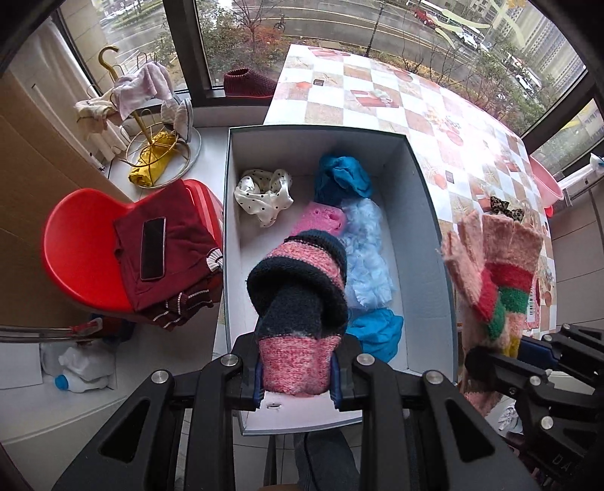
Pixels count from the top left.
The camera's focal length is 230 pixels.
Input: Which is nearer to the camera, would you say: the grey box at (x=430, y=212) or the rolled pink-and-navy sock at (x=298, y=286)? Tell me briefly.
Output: the rolled pink-and-navy sock
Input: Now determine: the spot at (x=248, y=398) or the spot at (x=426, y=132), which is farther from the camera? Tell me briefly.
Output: The farther one is the spot at (x=426, y=132).
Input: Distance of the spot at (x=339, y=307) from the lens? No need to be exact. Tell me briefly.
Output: That's 8 cm.
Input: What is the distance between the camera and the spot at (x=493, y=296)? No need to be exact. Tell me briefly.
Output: 8 cm or so.
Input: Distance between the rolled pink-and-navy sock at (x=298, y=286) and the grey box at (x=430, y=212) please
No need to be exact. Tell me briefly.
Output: Roughly 19 cm.
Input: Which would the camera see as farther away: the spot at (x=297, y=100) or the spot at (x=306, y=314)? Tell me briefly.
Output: My answer is the spot at (x=297, y=100).
